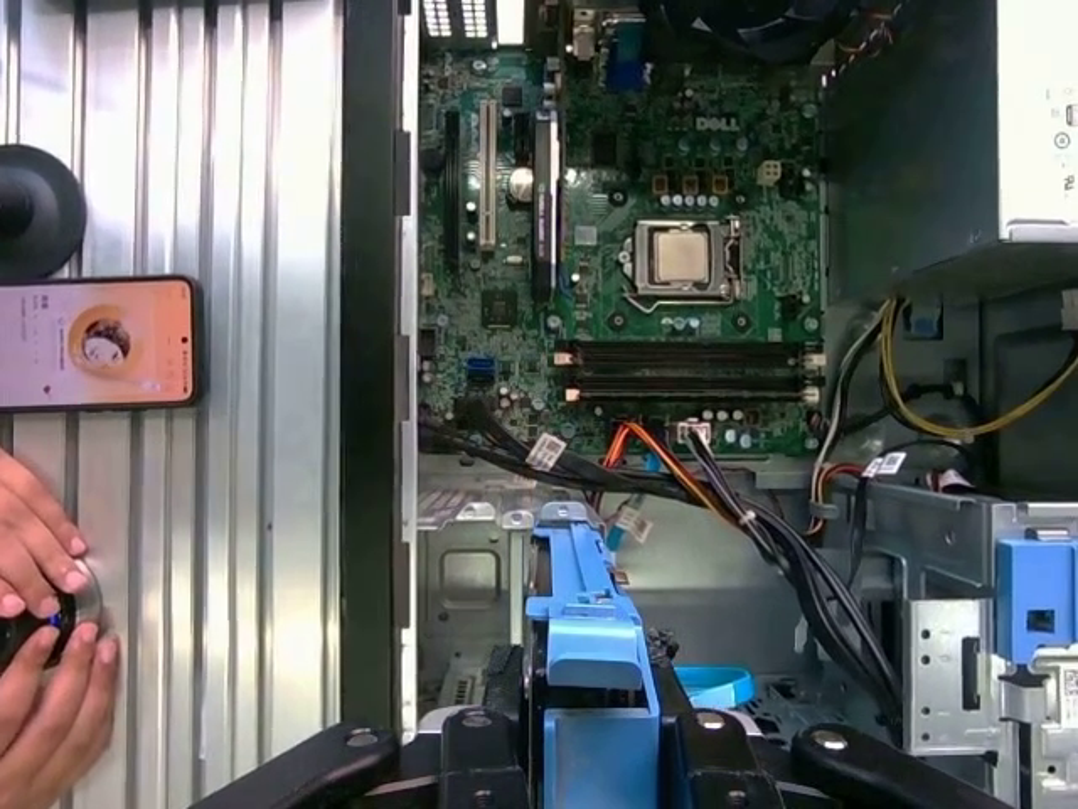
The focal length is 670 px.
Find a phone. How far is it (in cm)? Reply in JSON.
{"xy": [88, 344], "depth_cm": 39.2}
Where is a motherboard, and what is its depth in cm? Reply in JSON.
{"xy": [624, 209], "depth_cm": 40.1}
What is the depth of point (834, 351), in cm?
41.3
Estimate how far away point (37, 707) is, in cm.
36.0
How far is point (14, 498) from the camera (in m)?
0.38
